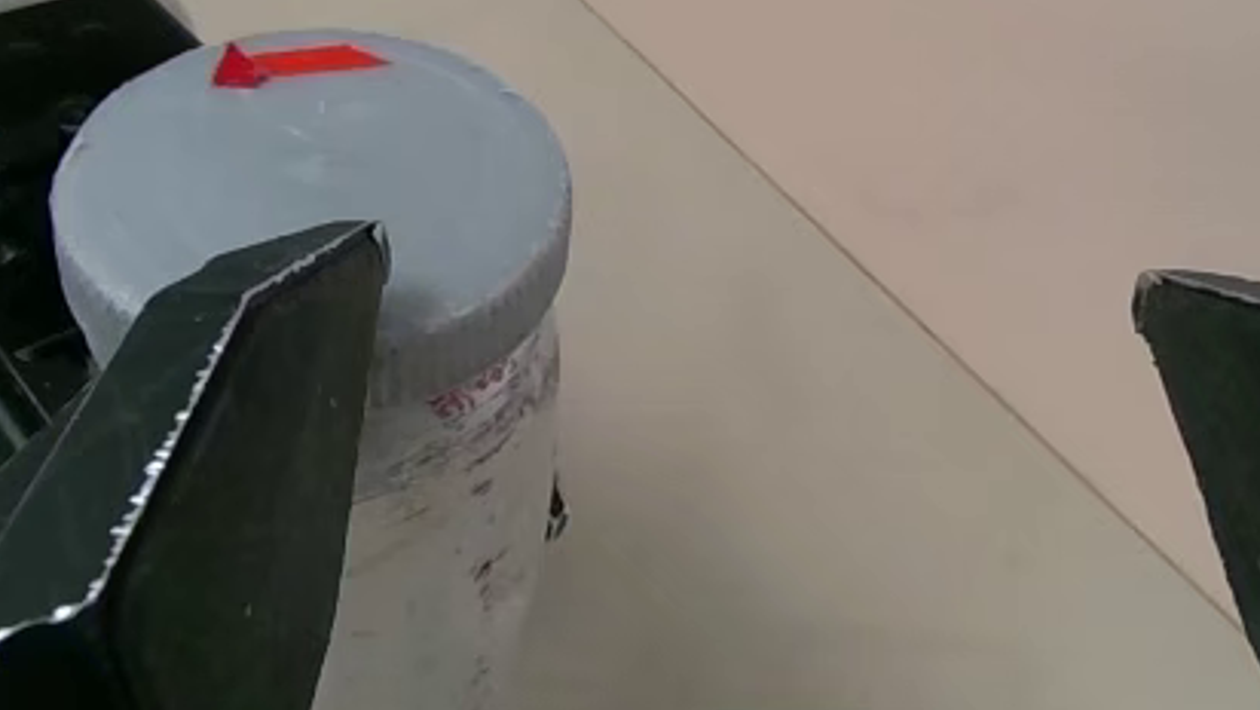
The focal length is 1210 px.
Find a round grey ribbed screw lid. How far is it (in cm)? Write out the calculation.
Location: (188, 169)
Edges: (59, 169), (567, 248)
Apparent span = sqrt((567 - 59)^2 + (248 - 169)^2) = 514 px
Real span ≈ 5.3 cm
Distance = focal length * real span / apparent span = 1210 * 5.3 / 514 = 12.5 cm
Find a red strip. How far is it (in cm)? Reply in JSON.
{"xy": [243, 71], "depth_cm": 14.5}
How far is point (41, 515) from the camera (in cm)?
6.0
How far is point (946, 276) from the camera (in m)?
0.400
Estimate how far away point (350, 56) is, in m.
0.151
